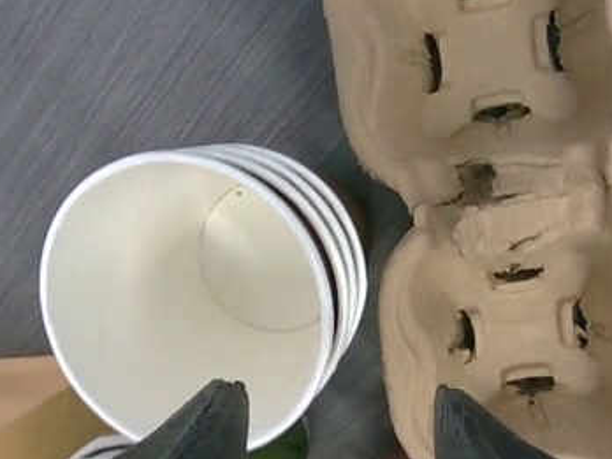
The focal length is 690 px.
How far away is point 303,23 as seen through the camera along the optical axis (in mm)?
307

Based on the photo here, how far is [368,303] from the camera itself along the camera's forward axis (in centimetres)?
31.6

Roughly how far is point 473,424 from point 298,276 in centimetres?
16.5

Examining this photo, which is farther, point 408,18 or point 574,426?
point 408,18

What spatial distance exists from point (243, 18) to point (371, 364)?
16.5 centimetres

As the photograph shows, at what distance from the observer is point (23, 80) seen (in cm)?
34.6

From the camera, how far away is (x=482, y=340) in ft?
0.87

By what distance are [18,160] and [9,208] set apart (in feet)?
0.08

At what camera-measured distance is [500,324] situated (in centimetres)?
26.6

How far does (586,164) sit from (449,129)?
5.8cm

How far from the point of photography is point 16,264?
1.187ft

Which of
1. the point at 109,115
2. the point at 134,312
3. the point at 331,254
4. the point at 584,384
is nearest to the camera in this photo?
the point at 331,254

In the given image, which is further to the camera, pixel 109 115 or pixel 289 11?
pixel 109 115

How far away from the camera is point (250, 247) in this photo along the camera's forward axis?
27.6 cm

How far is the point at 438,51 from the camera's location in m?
0.27

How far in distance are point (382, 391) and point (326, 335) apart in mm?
148

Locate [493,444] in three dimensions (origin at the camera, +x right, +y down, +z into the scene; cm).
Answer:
(2.8, 3.2, 10.0)

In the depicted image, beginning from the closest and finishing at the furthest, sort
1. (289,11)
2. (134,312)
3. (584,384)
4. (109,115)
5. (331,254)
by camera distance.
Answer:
(331,254) → (134,312) → (584,384) → (289,11) → (109,115)

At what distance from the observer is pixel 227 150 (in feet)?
0.70

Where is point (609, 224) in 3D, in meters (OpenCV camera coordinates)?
(0.099, -0.002, 0.221)

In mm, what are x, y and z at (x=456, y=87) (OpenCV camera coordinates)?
(57, -53, 266)

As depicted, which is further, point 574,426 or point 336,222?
point 574,426

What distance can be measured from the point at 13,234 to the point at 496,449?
12.46 inches
